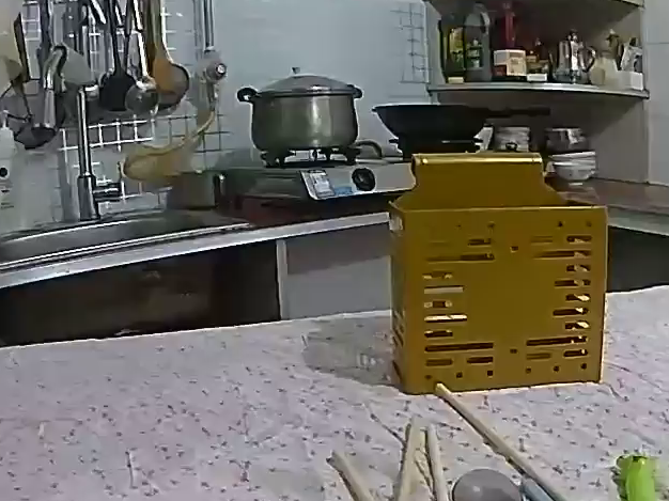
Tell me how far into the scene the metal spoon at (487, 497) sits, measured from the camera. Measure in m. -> 0.311 metres
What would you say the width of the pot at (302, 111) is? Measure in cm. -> 23.2 centimetres
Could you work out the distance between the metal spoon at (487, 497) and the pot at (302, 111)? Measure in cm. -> 123.5 centimetres
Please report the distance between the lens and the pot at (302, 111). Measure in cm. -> 139.2 centimetres
